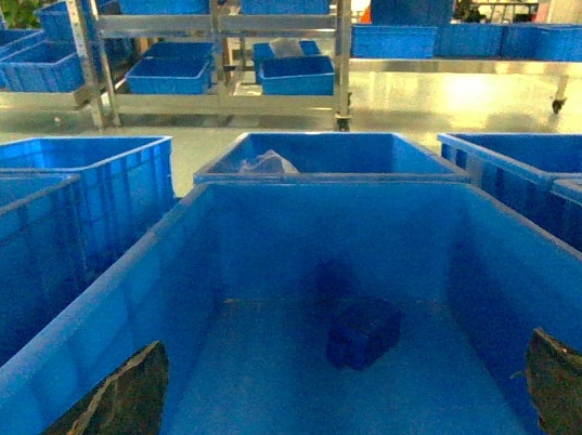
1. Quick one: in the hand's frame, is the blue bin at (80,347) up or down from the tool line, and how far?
Down by 85 mm.
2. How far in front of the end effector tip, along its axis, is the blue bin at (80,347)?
98 mm.
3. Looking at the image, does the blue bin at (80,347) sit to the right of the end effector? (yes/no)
No.
